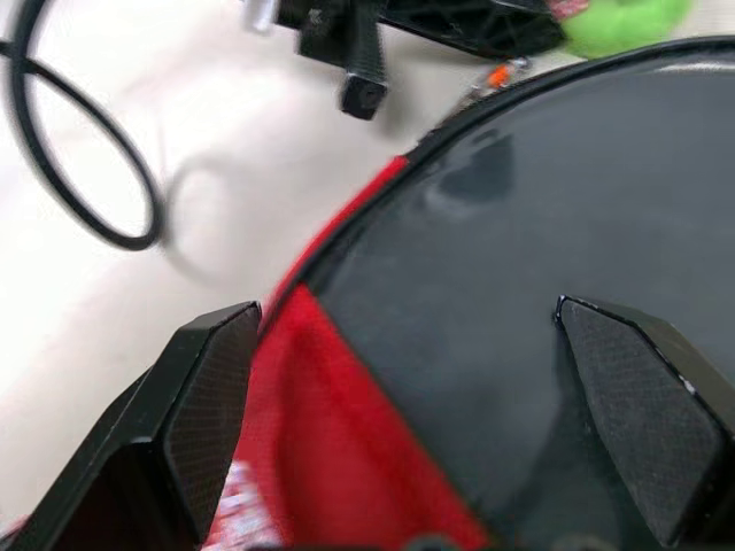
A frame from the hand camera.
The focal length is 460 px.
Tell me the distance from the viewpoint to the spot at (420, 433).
Close to 0.098 m.

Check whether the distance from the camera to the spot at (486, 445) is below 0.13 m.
Yes.

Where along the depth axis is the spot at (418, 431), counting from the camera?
The camera is 0.099 m from the spot at (418, 431).

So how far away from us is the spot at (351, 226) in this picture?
The spot at (351, 226) sits about 0.127 m away.

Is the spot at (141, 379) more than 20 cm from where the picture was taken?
No.

